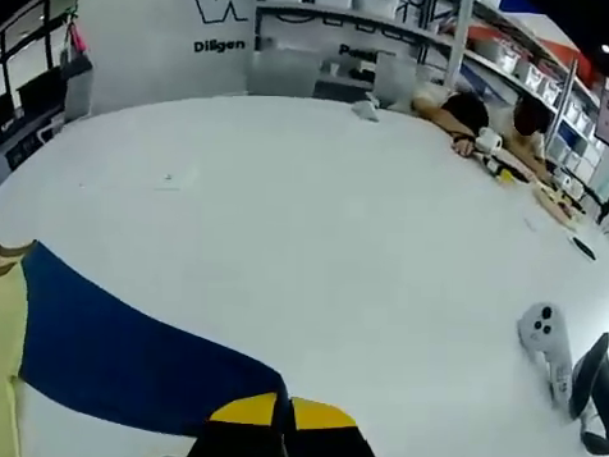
Question: Camera distance of the spot at (187, 103)? A rough figure will do. Tell me briefly.
Answer: 80 centimeters or so.

Question: Which is further off, the white table at (340, 234) or the blue sleeve at (129, 356)? Tell me briefly.
Answer: The white table is the farther one.

Question: Work out how far the spot at (65, 261) is from the camera's viewpoint. A rough figure will do. Tell me briefly.
Answer: 24 centimeters.

Question: How much distance lies between the blue sleeve at (129, 356) and the spot at (348, 316), point to point? A rough figure will do. Tell me briefly.
Answer: roughly 20 centimeters

Question: Depth comparison between the spot at (306, 142) and the spot at (129, 346): which is farther? Tell me briefly.
Answer: the spot at (306, 142)

Question: Which of the spot at (490, 275) and the spot at (348, 316) is at the front, depth-wise? Tell me briefly.
Answer: The spot at (348, 316) is closest.

